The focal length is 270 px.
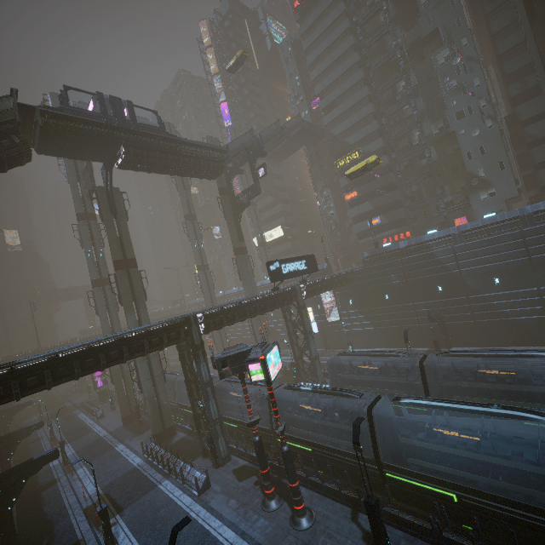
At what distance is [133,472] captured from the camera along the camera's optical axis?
2367 centimetres

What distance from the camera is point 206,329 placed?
2256 cm

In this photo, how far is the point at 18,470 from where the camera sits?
18.7 m

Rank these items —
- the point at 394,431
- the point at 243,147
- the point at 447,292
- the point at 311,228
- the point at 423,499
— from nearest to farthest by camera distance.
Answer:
the point at 423,499 → the point at 394,431 → the point at 447,292 → the point at 243,147 → the point at 311,228

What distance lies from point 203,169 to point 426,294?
3149 centimetres

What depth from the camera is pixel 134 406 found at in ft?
117

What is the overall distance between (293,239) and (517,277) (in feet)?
140

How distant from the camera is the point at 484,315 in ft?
99.7

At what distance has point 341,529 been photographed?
1368 centimetres

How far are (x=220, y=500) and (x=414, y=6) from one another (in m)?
68.3

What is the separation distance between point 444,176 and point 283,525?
1902 inches

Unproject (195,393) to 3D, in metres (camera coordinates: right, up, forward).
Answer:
(-6.68, -10.52, 23.62)

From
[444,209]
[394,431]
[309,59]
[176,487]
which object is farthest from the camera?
[309,59]

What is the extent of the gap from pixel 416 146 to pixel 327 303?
94.8 ft

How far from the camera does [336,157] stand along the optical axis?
166 feet

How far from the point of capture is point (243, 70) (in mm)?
66375

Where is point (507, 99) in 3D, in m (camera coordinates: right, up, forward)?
(41.89, 30.94, 48.66)

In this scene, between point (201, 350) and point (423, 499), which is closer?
point (423, 499)

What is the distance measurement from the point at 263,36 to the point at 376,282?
66.0 metres

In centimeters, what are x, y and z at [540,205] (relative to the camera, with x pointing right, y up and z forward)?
(2626, 655, 2672)

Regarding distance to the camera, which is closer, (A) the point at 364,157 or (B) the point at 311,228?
(A) the point at 364,157

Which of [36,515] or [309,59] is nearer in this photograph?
[36,515]

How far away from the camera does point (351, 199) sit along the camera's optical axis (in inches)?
1937
